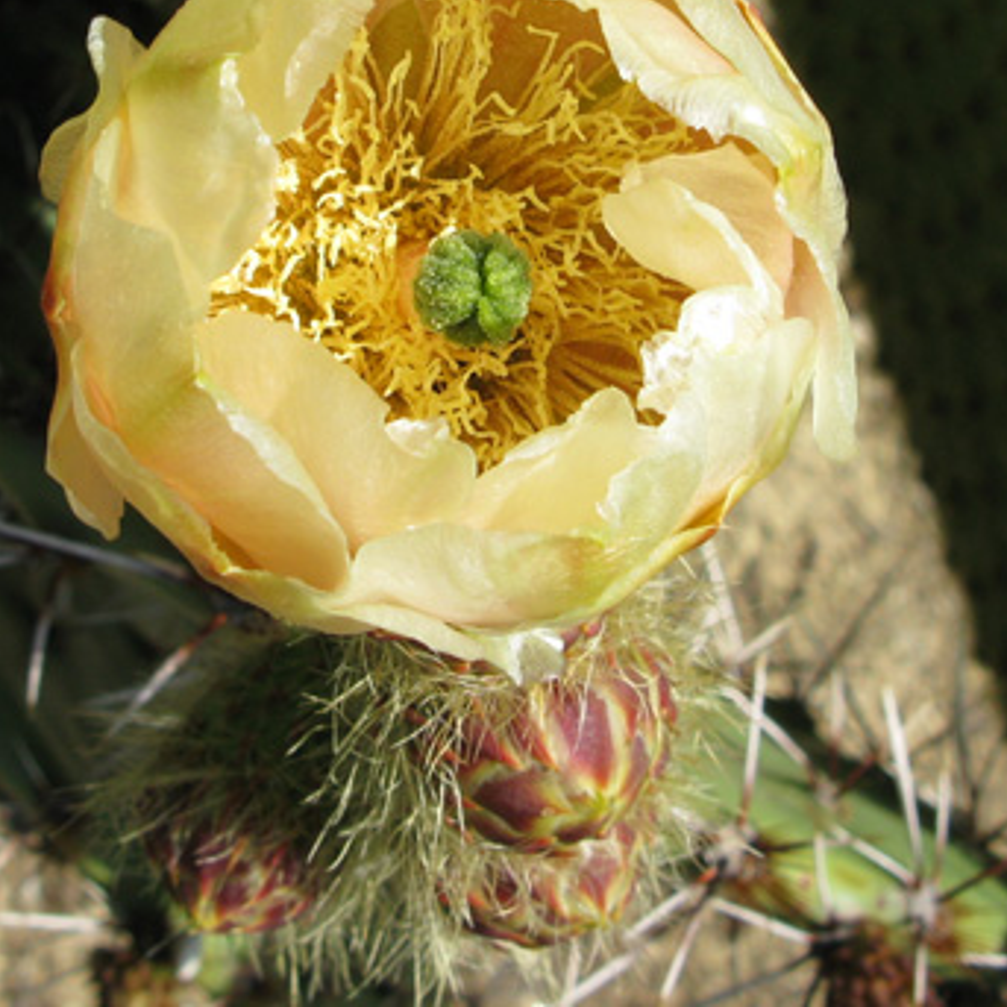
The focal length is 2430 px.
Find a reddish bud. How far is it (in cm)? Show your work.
Location: (559, 893)
Endpoints: (471, 929), (638, 861)
Apparent span = sqrt((638 - 471)**2 + (929 - 861)**2) = 180 px
True span ~ 1.5 cm
Depth = focal length * true span / apparent span = 2430 * 1.5 / 180 = 20.2 cm
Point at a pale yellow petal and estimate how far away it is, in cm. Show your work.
Location: (336, 427)
Endpoints: (201, 327), (453, 515)
Apparent span = sqrt((453 - 201)**2 + (515 - 327)**2) = 314 px
True span ~ 2.2 cm
Depth = focal length * true span / apparent span = 2430 * 2.2 / 314 = 17.0 cm
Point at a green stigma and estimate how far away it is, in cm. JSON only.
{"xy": [474, 289], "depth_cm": 19.6}
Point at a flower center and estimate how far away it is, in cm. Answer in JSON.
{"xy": [474, 177], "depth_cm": 20.9}
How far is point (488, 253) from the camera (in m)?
0.197
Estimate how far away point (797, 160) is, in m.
0.179
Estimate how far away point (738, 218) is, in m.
0.184
